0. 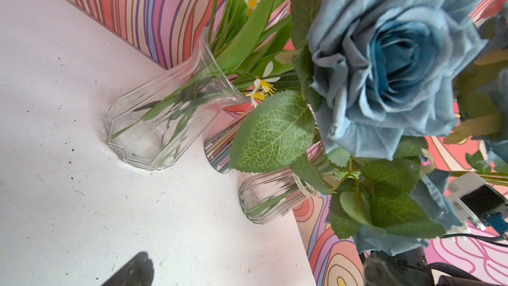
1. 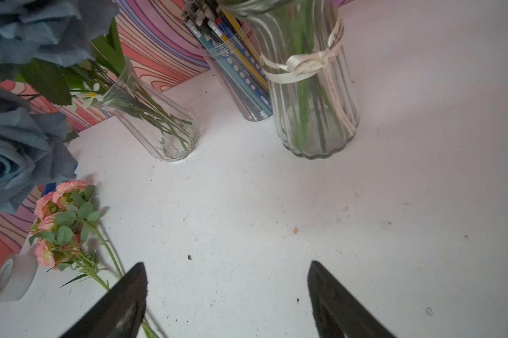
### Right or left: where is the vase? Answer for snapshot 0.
left

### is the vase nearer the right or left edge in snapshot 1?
left

